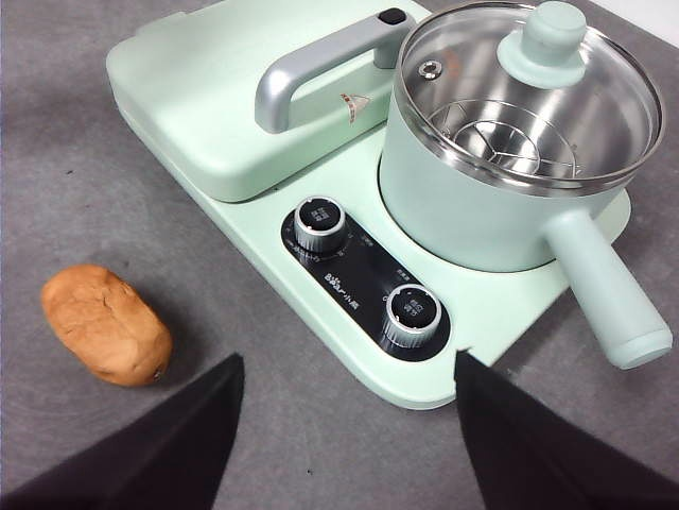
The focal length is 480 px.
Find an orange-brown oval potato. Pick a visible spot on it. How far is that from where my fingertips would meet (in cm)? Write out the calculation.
Where the fingertips would meet: at (351, 368), depth: about 12.3 cm
Orange-brown oval potato: at (96, 312), depth: about 29.5 cm
Forward = object depth - fingertip depth = 29.5 - 12.3 = 17.2 cm
Right of the fingertips: about -15.5 cm
Down from the fingertips: about 0.7 cm
Total distance = sqrt(forward^2 + right^2 + down^2) = sqrt(17.2^2 + (-15.5)^2 + 0.7^2) = 23.2 cm
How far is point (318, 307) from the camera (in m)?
0.296
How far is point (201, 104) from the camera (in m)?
0.335
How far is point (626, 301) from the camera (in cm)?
23.8
